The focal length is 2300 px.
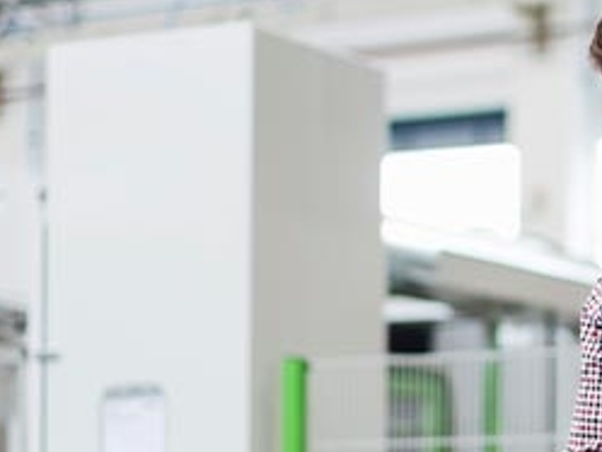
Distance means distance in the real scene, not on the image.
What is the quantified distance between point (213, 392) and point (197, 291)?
0.80 ft

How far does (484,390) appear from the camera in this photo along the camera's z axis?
226 inches

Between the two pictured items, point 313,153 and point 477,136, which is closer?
point 313,153

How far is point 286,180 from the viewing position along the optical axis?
5523mm

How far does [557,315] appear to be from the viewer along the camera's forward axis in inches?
275

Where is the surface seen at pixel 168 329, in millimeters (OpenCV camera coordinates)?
(-311, 244, 5432)

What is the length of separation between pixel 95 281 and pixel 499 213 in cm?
497

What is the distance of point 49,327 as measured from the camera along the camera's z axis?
560cm

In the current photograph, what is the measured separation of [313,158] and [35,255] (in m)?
0.72

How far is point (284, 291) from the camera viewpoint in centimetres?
547

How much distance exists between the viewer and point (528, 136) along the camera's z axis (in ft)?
32.8

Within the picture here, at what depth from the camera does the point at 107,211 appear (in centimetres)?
556

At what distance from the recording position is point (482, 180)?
34.3ft

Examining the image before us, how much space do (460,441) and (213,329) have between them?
63 cm

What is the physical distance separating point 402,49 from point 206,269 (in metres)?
5.20

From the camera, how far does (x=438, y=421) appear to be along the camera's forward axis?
576 centimetres

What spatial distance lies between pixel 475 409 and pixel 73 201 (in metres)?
1.12

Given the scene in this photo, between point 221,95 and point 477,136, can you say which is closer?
point 221,95

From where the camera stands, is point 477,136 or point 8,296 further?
point 477,136

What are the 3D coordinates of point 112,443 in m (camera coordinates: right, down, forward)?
(-0.44, 0.51, 5.44)

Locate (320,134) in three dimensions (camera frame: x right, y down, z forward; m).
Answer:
(0.05, -0.22, 5.67)
